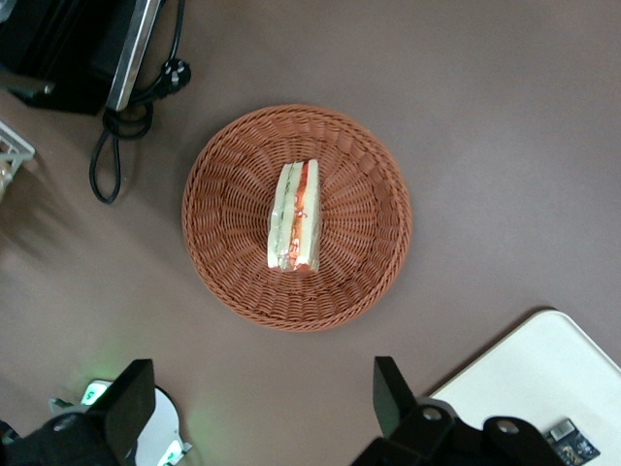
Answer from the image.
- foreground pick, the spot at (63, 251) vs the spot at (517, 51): the spot at (517, 51)
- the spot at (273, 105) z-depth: 49.9 centimetres
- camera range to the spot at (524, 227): 50.3 centimetres
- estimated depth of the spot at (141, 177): 54.1 centimetres
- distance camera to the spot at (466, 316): 54.0 centimetres
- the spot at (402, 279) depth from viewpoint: 53.7 centimetres
